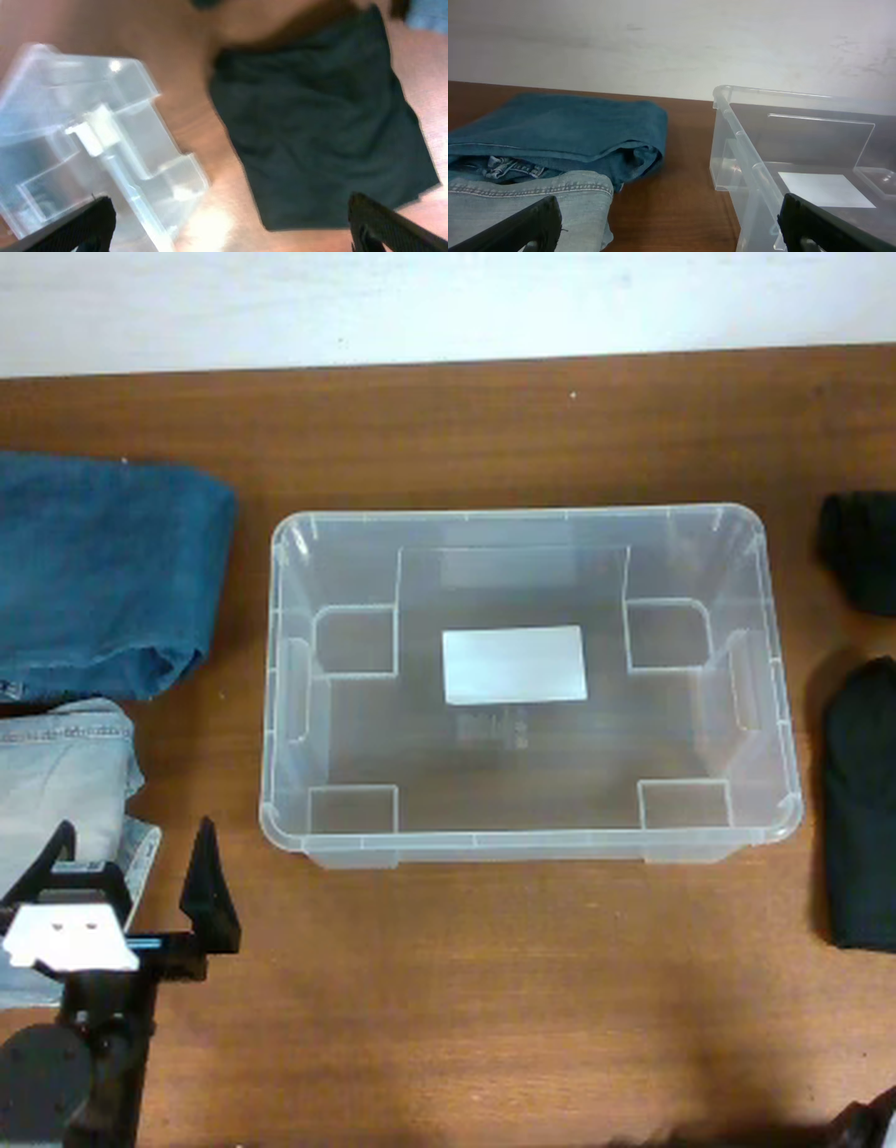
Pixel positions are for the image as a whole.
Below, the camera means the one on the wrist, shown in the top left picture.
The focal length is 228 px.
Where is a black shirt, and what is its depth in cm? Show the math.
Position in the image: (316, 120)
Edge pixels: (239, 155), (403, 97)
Size in the image = √((403 − 239)² + (155 − 97)²) = 174 px
Actual size ≈ 19.4 cm
Depth = focal length × actual size ÷ size in the image = 228 × 19.4 ÷ 174 = 25.4 cm
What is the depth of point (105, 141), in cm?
25.6
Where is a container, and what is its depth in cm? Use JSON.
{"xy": [105, 120], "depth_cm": 26.2}
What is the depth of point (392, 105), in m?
0.22
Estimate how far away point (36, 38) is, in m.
0.43
